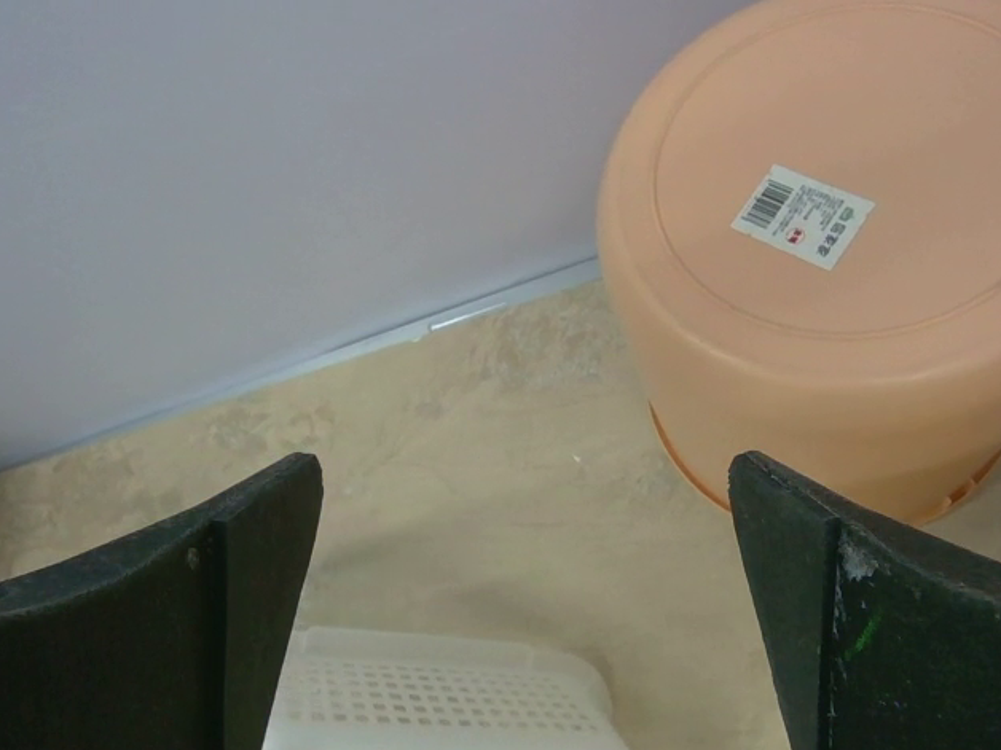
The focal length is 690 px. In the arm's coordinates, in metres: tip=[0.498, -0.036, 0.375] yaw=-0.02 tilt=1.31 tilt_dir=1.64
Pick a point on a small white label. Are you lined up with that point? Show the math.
Small white label: at (802, 215)
Spot straight below the gripper: (708, 608)
Offset right in the image ≈ 0.076 m
Offset up in the image ≈ 0.119 m
Image right, in the arm's axes = (cos(yaw), sin(yaw)) = (cos(-0.02), sin(-0.02)) = (1.000, -0.020)
Image up, in the arm's axes = (-sin(yaw), cos(yaw)) = (0.020, 1.000)
Move = offset right × image right + offset up × image up = 0.076 × (1.000, -0.020) + 0.119 × (0.020, 1.000) = (0.078, 0.117) m
Target = tip + move = (0.498, -0.036) + (0.078, 0.117) = (0.576, 0.081) m
Length of the move = √(0.078² + 0.117²) = 0.141 m
Lined up (within 0.02 m)? 0.141 ≥ 0.02, so no
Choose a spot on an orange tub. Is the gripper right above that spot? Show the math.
Orange tub: at (877, 198)
Spot straight below the gripper: (708, 608)
Offset right in the image ≈ 0.103 m
Offset up in the image ≈ 0.121 m
Image right, in the arm's axes = (cos(yaw), sin(yaw)) = (cos(-0.02), sin(-0.02)) = (1.000, -0.020)
Image up, in the arm's axes = (-sin(yaw), cos(yaw)) = (0.020, 1.000)
Move = offset right × image right + offset up × image up = 0.103 × (1.000, -0.020) + 0.121 × (0.020, 1.000) = (0.105, 0.119) m
Target = tip + move = (0.498, -0.036) + (0.105, 0.119) = (0.603, 0.083) m
Length of the move = √(0.105² + 0.119²) = 0.159 m
Lined up (within 0.02 m)? 0.159 ≥ 0.02, so no
